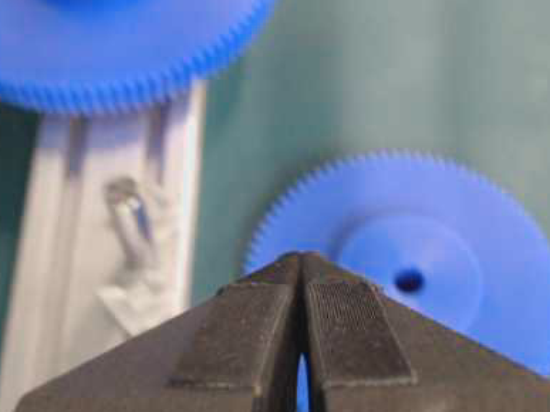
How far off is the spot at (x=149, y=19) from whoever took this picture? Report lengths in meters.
0.366

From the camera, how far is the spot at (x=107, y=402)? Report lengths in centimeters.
9.3

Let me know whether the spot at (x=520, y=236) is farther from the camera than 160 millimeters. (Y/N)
Y

